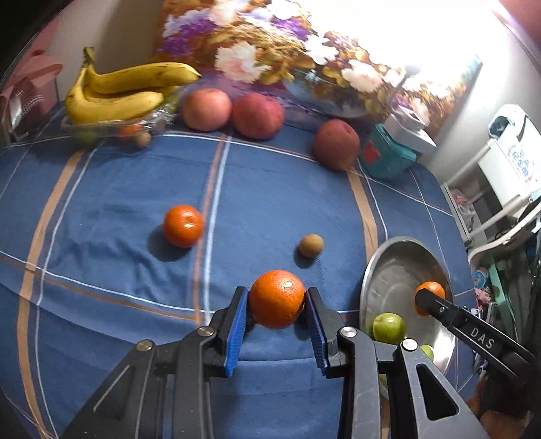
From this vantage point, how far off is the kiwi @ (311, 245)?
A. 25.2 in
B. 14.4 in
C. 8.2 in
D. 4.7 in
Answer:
C. 8.2 in
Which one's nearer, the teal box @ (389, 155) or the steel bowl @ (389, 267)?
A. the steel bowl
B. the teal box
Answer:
A. the steel bowl
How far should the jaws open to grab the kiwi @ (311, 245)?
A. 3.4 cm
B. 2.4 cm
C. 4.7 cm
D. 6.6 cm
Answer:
B. 2.4 cm
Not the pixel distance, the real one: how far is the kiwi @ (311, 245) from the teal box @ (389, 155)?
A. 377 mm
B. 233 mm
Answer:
B. 233 mm
